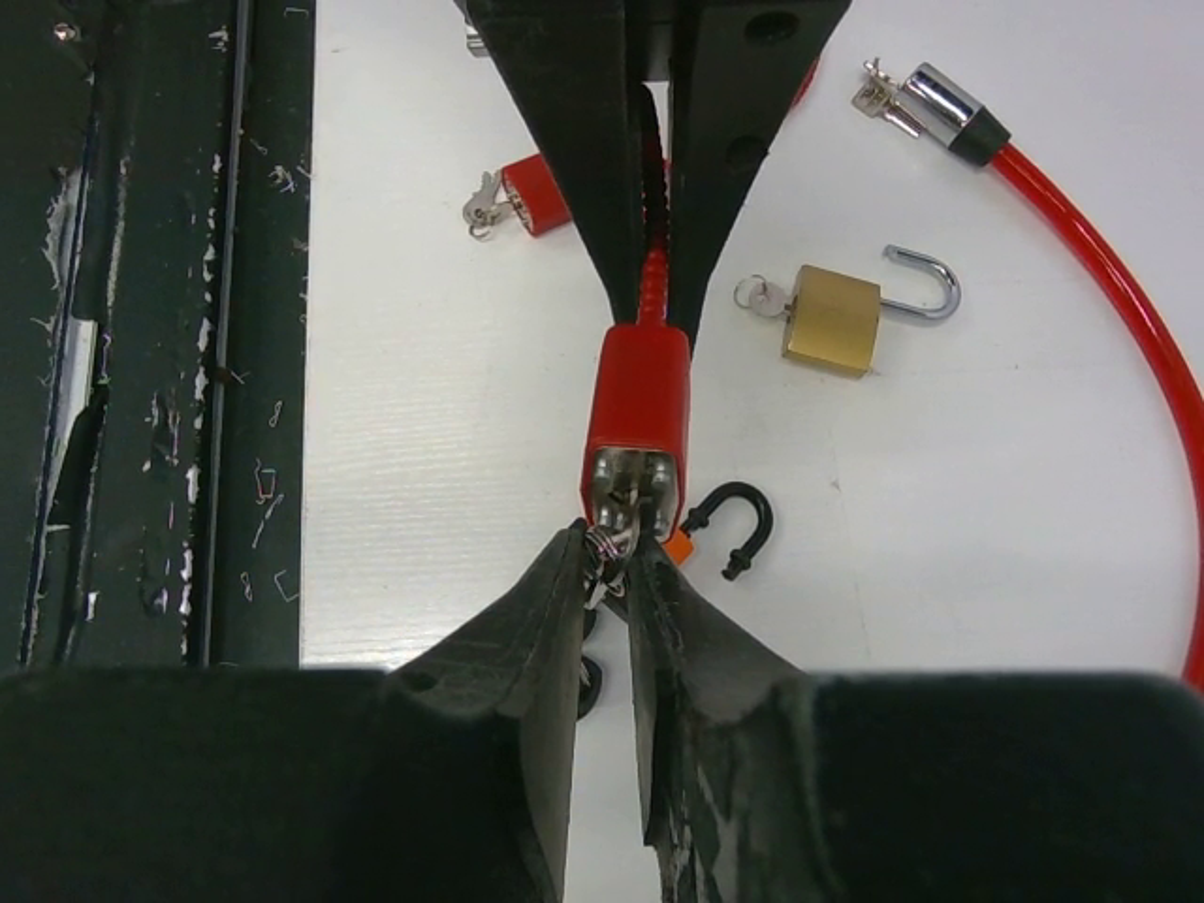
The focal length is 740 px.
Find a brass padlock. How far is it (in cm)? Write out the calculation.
Position in the image: (834, 309)
Endpoints: (844, 275), (866, 370)
Size in the image = sqrt((866 - 844)**2 + (370 - 275)**2) = 98 px
True size ~ 4.8 cm
Depth = focal length * true size / size in the image = 740 * 4.8 / 98 = 36.2 cm
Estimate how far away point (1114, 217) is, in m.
0.393
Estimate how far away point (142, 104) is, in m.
0.362
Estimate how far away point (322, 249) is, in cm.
35.0
